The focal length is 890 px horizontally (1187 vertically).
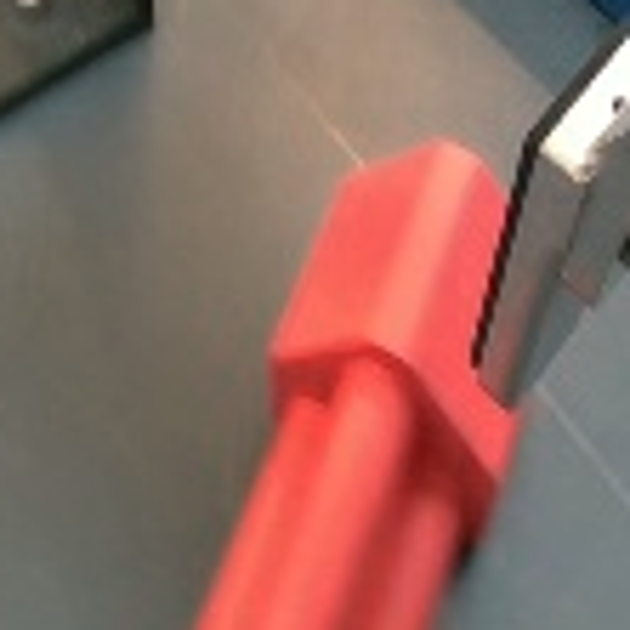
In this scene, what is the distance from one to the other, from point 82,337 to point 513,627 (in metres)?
0.12

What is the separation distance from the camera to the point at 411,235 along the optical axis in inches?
7.05

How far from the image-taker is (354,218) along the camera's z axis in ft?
0.65

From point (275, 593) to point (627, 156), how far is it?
83 millimetres

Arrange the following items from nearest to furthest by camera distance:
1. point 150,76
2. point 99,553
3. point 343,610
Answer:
1. point 343,610
2. point 99,553
3. point 150,76

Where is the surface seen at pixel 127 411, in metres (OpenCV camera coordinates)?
(-0.046, 0.018, 0.216)

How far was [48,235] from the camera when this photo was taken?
239 mm

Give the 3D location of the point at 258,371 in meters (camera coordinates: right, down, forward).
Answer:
(-0.015, 0.011, 0.223)

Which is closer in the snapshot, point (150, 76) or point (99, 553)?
point (99, 553)

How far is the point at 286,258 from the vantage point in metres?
0.24

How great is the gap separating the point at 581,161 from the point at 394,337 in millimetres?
61

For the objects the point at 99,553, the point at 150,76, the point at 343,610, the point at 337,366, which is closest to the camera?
the point at 343,610

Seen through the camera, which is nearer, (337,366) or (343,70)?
(337,366)

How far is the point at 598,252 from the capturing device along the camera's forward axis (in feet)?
0.39

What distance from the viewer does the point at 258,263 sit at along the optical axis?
238 mm

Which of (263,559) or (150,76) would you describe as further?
(150,76)

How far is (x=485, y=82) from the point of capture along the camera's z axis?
0.892 feet

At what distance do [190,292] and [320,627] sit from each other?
0.10m

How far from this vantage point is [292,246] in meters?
0.24

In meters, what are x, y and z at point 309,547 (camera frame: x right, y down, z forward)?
(-0.001, 0.031, 0.159)

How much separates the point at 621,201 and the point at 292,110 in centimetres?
16.2

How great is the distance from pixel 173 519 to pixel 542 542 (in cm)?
8.4

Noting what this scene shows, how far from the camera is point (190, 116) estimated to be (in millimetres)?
261
